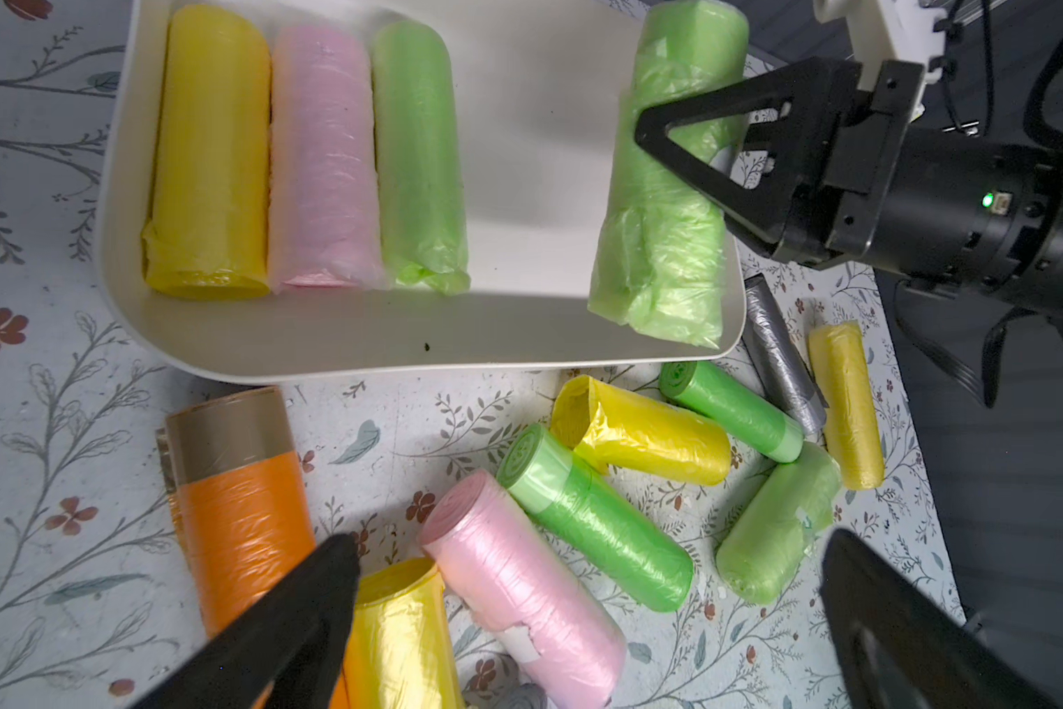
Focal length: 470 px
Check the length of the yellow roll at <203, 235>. 5.2 inches
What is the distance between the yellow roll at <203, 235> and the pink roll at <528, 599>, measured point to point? 8.9 inches
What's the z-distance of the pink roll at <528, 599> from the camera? 9.7 inches
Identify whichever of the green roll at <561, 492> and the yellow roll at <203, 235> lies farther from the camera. the green roll
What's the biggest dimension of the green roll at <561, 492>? 5.8 inches
